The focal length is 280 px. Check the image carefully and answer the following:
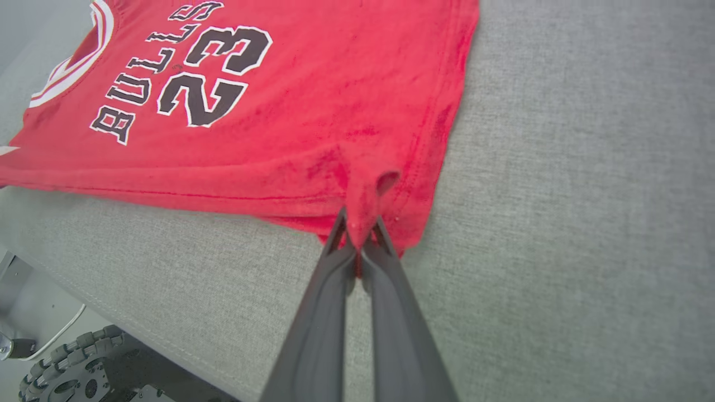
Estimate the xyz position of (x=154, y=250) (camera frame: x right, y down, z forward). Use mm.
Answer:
(-139, 35, 185)

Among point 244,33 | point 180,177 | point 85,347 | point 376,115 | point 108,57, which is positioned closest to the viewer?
point 376,115

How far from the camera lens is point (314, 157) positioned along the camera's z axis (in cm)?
15.0

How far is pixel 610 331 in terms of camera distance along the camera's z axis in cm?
10.7

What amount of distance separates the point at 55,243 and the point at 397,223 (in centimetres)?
29.1

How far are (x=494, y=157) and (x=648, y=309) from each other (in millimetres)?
89

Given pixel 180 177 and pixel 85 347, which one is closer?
pixel 180 177

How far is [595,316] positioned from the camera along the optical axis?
0.359 feet

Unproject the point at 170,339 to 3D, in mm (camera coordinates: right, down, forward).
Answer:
(-119, 91, 172)

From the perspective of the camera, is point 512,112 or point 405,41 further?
point 405,41

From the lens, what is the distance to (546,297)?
0.381 feet

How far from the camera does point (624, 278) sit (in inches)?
4.32

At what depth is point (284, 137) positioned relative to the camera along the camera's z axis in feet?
0.569

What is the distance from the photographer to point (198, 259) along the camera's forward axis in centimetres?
17.3

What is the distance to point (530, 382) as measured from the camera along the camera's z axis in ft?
0.362

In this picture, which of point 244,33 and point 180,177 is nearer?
point 180,177

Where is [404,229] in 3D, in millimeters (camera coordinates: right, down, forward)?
(25, 15, 138)

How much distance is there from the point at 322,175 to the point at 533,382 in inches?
5.30

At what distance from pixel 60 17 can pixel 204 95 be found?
472 millimetres

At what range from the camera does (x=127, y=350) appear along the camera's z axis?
42.4 cm

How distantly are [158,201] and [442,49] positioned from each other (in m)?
0.212

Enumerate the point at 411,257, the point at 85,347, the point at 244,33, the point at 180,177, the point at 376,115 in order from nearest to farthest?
the point at 411,257
the point at 376,115
the point at 180,177
the point at 244,33
the point at 85,347

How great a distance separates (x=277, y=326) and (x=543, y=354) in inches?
5.01
